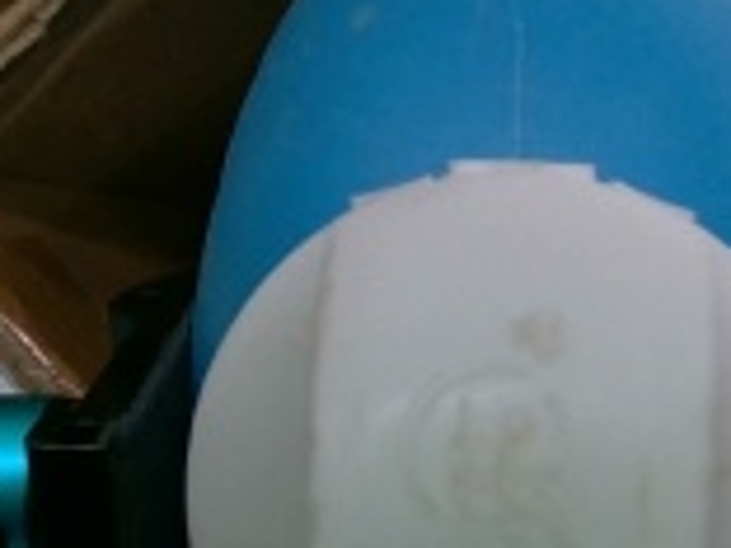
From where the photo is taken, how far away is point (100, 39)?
137 millimetres

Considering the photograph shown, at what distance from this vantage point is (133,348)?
92mm

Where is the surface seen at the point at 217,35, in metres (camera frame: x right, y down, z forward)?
(-0.023, -0.037, 0.160)

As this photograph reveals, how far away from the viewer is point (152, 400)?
0.277 ft

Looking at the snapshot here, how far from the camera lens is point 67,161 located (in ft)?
0.53

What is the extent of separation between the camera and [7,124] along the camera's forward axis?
137 mm

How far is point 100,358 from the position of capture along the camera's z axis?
12.6 cm

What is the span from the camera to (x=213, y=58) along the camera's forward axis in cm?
16.7

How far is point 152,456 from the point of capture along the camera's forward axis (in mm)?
84

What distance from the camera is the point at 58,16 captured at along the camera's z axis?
0.12 meters
